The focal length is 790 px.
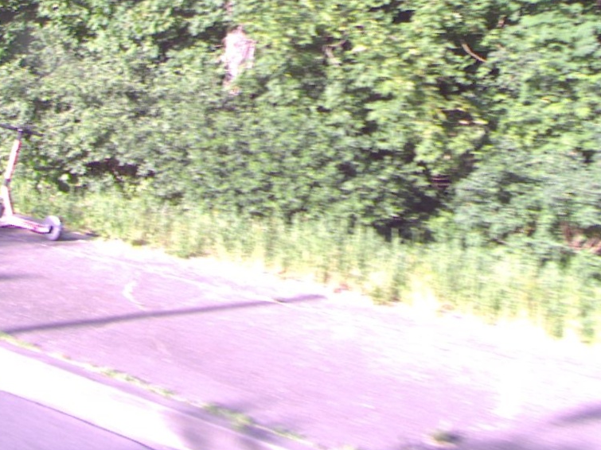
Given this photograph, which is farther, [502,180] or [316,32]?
[316,32]

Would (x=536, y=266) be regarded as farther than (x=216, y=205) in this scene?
No

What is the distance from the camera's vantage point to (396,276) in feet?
25.3

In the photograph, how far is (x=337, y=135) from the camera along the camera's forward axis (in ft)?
28.8

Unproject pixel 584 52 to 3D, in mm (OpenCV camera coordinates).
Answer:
(3733, -2218, 10668)

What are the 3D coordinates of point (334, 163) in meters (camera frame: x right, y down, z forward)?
(0.37, -0.67, 8.89)

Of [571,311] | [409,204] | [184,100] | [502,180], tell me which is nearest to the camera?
[571,311]

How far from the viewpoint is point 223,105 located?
33.6ft

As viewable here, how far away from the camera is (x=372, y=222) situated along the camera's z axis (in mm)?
8638

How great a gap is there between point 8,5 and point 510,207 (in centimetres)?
880

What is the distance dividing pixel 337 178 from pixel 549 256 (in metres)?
2.29

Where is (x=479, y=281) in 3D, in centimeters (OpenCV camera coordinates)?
(162, 49, 747)

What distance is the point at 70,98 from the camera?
10.5 m

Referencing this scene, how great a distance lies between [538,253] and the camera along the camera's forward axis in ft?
26.1

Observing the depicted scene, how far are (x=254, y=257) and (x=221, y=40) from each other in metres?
3.95

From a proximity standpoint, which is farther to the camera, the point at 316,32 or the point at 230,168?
the point at 316,32

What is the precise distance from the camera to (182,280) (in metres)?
7.57

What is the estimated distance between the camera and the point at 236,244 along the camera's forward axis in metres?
8.47

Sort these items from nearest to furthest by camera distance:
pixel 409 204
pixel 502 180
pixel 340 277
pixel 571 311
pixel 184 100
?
pixel 571 311
pixel 340 277
pixel 502 180
pixel 409 204
pixel 184 100

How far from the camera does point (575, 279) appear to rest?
7.35 m

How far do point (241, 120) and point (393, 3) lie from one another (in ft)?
13.3

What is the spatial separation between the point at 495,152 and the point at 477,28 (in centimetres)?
456

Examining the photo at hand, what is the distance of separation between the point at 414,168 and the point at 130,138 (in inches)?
141
